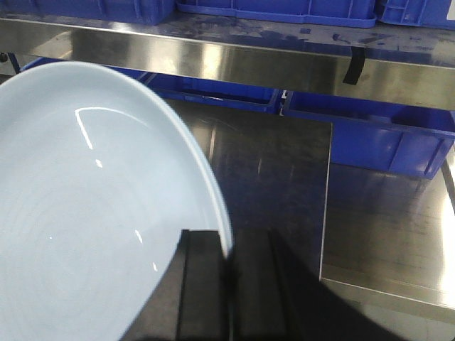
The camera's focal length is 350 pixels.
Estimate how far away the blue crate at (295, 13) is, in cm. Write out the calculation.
True size ≈ 30.0 cm
Endpoints: (202, 13), (373, 13)
Size in the image = 373 − 202 = 171 px
Distance = focal length × true size ÷ size in the image = 350 × 30.0 ÷ 171 = 61.4 cm
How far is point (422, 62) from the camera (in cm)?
45.0
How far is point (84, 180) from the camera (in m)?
0.168
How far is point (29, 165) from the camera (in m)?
0.171
